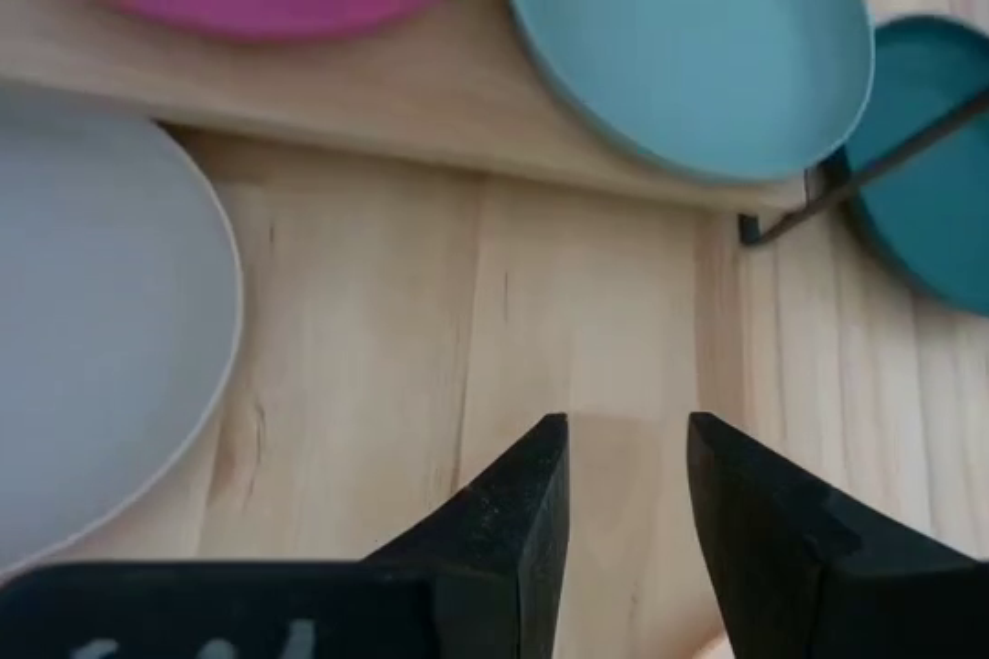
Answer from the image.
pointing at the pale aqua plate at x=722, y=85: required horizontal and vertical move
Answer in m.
0.058 to the right, 0.067 up

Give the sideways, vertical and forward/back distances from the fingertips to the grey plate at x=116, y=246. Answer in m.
0.186 to the left, 0.008 up, 0.125 forward

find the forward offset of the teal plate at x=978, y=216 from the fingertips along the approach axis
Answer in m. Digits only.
0.287

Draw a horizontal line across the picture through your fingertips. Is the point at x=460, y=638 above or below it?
below

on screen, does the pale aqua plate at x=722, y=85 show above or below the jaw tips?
above

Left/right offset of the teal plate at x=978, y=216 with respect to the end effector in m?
0.247 to the right

